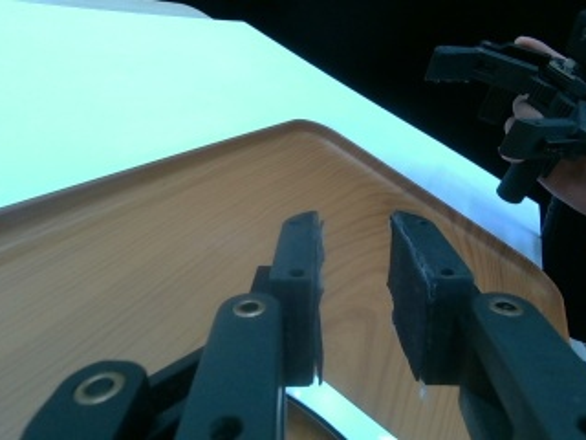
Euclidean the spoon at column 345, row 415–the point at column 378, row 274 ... 10.2 cm
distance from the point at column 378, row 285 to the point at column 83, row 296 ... 15.4 cm
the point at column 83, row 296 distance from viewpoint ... 15.9 cm
